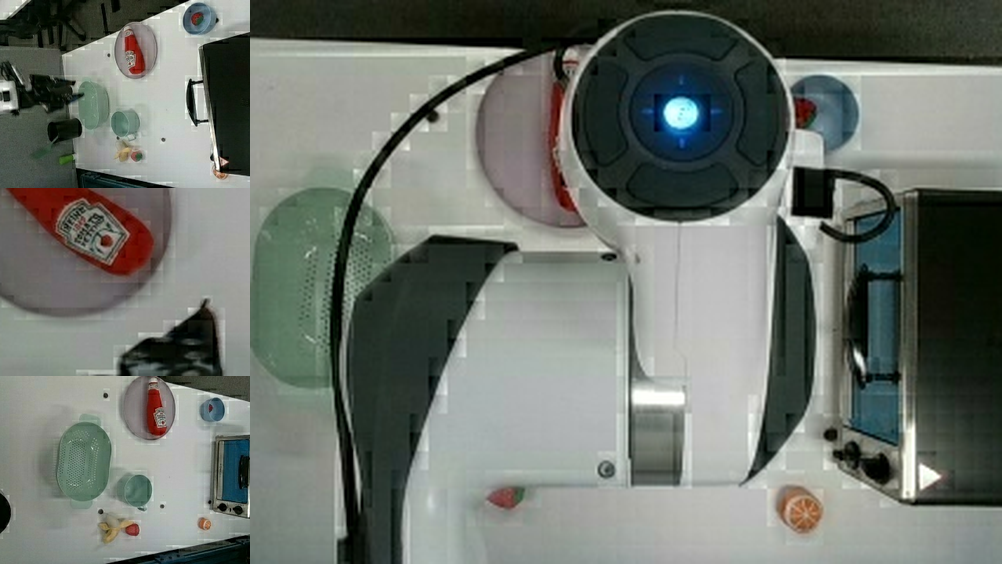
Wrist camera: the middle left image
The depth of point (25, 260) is 586 millimeters.
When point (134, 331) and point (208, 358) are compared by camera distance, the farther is point (134, 331).
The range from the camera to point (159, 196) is 573 millimeters.
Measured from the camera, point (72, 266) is 581 millimeters away.
